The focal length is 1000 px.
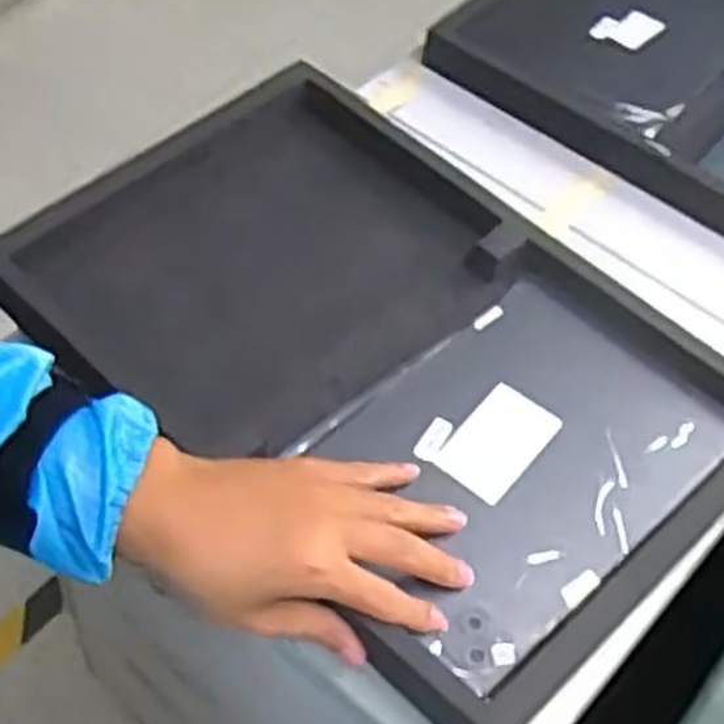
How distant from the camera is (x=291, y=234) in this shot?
690 millimetres

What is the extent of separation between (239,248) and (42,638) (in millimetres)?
635

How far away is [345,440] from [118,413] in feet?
0.471

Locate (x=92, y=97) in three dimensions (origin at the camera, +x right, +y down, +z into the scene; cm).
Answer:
(-44.1, -42.4, 167.7)

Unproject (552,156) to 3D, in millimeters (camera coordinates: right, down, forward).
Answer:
(147, -157, 828)

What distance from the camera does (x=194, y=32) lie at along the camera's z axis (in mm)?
1784

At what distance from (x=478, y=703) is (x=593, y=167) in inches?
18.73

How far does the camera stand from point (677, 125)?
829 mm

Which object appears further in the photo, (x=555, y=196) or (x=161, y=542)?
(x=555, y=196)

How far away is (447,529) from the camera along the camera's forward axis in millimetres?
547

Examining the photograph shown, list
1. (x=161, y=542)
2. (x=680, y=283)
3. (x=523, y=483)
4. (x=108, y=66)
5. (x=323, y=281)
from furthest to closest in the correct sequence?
(x=108, y=66) → (x=680, y=283) → (x=323, y=281) → (x=523, y=483) → (x=161, y=542)

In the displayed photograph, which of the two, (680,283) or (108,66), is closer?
(680,283)

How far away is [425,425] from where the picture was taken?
1.950 ft

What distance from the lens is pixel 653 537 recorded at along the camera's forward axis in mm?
569

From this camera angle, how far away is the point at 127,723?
1.047m

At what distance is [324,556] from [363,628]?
2.16 inches

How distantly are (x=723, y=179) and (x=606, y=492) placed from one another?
1.113 feet

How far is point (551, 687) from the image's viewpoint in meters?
0.512

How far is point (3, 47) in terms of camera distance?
164.7 centimetres

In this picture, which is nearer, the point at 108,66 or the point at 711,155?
the point at 711,155

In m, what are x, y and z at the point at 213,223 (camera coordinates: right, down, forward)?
(-0.102, -0.091, 0.691)

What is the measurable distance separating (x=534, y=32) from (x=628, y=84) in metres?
0.094

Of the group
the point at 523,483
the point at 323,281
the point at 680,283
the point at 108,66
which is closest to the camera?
the point at 523,483
